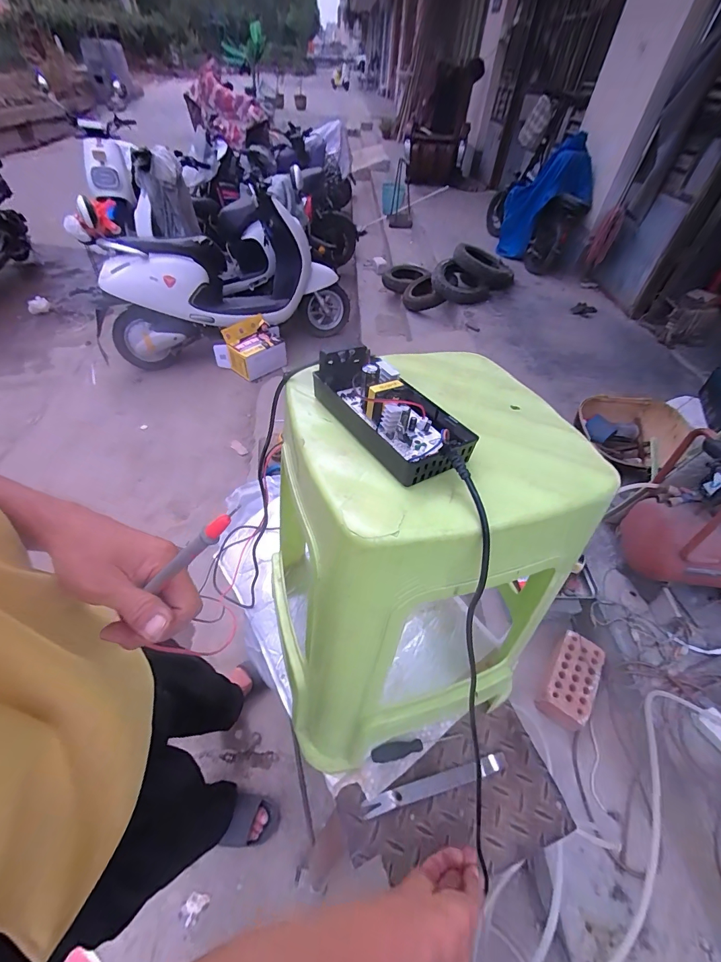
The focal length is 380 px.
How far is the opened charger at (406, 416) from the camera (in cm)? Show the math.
Edge pixels: (319, 360), (451, 468)
Actual span across the line of sight ≈ 16.2 cm
Span in pixels = √((451 - 319)² + (468 - 360)²) = 171 px
Depth = focal length · actual span / span in pixels = 380 · 16.2 / 171 = 36.0 cm
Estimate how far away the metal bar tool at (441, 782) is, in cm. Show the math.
Edge pixels: (361, 811), (503, 761)
Actual span across the line of sight ≈ 21.9 cm
Span in pixels = √((503 - 361)² + (811 - 761)²) = 151 px
Depth = focal length · actual span / span in pixels = 380 · 21.9 / 151 = 55.1 cm
